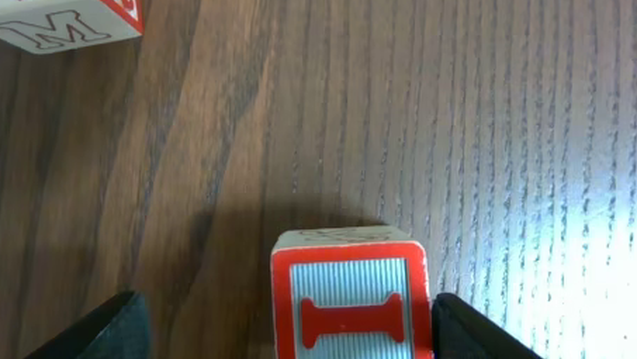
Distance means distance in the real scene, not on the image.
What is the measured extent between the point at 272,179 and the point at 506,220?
6.0 centimetres

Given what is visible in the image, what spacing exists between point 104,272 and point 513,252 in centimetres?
10.5

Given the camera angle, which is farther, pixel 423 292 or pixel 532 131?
pixel 532 131

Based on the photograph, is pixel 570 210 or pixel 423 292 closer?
pixel 423 292

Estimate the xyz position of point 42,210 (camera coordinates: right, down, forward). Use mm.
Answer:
(-74, 8, 118)

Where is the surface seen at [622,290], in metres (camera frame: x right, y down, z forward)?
(0.074, 0.027, 0.118)

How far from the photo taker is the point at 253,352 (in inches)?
4.63

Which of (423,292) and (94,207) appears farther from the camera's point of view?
(94,207)

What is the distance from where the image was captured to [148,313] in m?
0.118

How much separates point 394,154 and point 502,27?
0.043 m

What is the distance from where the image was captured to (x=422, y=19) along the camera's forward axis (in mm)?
119

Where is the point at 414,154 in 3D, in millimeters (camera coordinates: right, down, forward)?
(24, -7, 118)

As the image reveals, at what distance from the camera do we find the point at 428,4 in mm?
118

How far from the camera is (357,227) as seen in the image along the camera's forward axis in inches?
4.64

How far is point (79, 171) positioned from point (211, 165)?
0.118 ft

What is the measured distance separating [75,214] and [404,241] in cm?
8.6

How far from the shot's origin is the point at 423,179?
0.118m

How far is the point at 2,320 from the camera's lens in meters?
0.117

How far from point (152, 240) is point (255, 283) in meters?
0.029

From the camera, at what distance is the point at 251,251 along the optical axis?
118mm

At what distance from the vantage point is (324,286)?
8.7 cm
